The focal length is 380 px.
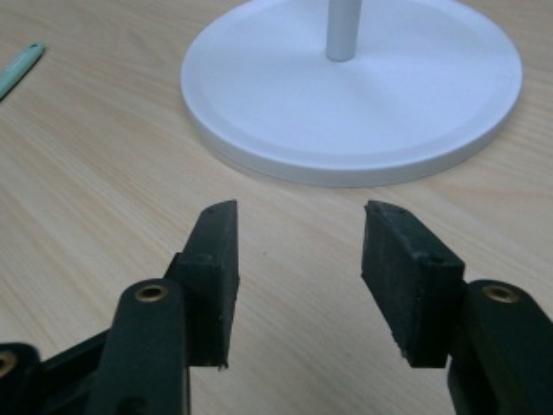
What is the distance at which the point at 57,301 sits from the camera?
0.528ft

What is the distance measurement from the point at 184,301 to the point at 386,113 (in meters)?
0.170

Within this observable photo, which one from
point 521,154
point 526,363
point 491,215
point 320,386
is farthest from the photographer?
point 521,154

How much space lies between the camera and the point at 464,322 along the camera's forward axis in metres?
0.069

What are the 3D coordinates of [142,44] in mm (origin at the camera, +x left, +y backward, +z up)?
(106, -293, 129)

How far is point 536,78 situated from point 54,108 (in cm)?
30.9

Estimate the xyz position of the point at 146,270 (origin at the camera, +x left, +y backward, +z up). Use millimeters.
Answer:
(59, -168, -28)

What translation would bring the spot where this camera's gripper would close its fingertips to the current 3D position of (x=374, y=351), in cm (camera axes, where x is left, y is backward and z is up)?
(-3.0, -2.8, -4.5)

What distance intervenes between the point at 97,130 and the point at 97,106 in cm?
2.6

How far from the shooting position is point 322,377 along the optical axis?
0.136 metres

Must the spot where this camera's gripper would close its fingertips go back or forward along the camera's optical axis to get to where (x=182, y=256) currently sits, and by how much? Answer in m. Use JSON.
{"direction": "back", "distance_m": 0.037}

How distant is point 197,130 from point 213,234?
0.152 meters

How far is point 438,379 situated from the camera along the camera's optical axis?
0.437 ft

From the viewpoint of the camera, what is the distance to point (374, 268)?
92mm

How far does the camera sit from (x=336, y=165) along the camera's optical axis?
18.2 cm

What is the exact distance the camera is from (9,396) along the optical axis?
0.050 meters

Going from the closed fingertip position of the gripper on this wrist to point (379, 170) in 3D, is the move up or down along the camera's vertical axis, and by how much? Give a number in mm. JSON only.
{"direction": "up", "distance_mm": 26}

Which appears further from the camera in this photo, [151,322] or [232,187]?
[232,187]

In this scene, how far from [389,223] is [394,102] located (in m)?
0.145

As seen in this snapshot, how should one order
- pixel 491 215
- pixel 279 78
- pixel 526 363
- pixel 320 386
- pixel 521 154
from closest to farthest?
pixel 526 363, pixel 320 386, pixel 491 215, pixel 521 154, pixel 279 78

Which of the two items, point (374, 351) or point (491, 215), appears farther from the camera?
point (491, 215)

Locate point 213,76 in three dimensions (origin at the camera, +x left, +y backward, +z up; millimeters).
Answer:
(40, -237, 83)

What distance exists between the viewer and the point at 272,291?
15.8 cm

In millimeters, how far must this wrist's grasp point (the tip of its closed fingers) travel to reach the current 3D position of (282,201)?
75

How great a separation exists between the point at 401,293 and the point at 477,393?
2.1cm

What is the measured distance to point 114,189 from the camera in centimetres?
19.9
